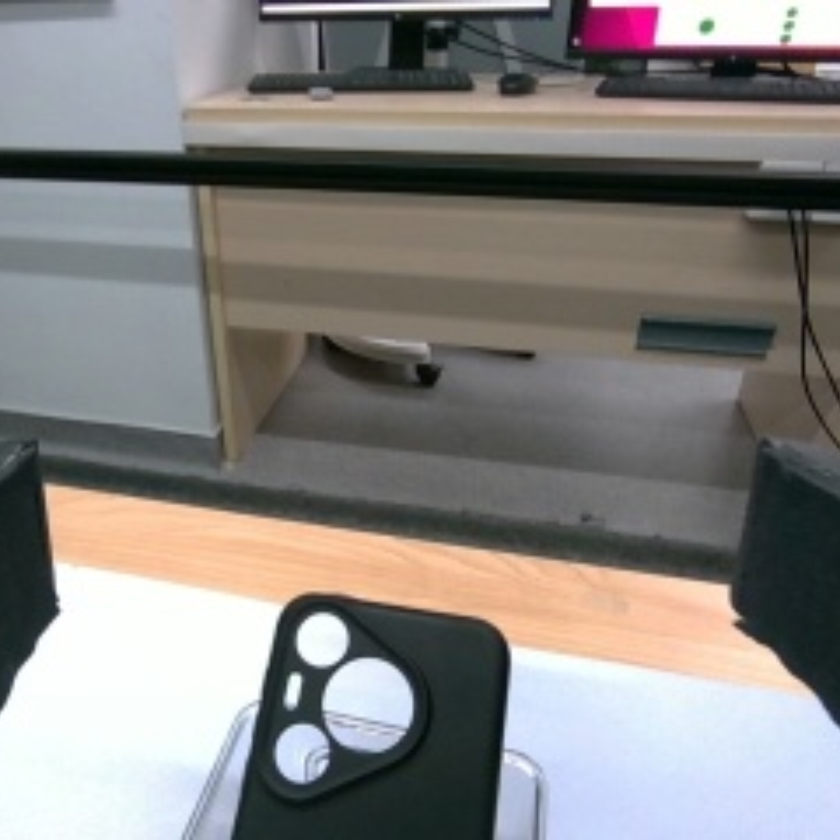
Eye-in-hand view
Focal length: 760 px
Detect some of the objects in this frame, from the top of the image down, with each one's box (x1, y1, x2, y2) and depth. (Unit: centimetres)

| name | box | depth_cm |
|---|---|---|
| black keyboard | [248, 66, 472, 94] | 149.9 |
| office chair | [326, 336, 441, 388] | 195.3 |
| black phone case | [234, 595, 511, 840] | 22.6 |

